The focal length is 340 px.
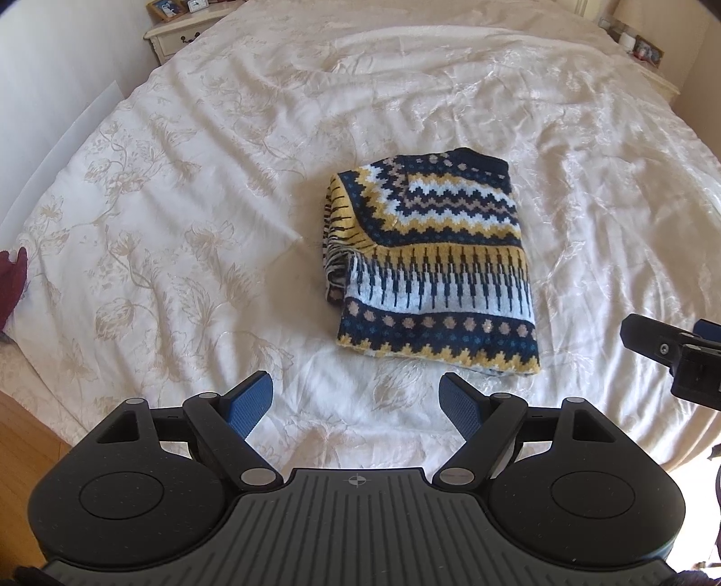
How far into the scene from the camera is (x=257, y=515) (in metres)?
0.050

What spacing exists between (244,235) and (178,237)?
0.090 metres

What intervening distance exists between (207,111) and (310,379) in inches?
18.43

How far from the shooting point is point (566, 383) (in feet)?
0.965

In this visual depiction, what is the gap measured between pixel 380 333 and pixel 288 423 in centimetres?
11.6

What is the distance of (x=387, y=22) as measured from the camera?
0.703 meters

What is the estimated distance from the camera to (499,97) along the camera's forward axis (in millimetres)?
500

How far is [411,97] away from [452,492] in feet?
1.927

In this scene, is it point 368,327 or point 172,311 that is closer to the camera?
point 368,327

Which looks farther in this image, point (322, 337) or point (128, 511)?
point (322, 337)

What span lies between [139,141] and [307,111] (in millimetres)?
286

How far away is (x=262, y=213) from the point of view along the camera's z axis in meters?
0.376

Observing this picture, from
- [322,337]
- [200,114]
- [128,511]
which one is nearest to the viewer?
[128,511]

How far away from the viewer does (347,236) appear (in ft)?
1.144

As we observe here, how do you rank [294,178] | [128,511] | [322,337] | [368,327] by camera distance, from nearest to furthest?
[128,511]
[368,327]
[322,337]
[294,178]

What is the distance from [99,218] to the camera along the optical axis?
36.5 centimetres

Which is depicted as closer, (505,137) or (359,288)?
(359,288)

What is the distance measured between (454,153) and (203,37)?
0.855 metres

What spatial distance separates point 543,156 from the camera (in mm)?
439

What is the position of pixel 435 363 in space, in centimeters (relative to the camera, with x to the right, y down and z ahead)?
(7.2, 5.7, 30.1)

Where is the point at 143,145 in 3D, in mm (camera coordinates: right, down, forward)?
(-347, -253, 422)

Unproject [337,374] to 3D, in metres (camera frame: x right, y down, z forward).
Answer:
(-0.017, 0.066, 0.299)

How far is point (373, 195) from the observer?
1.190ft
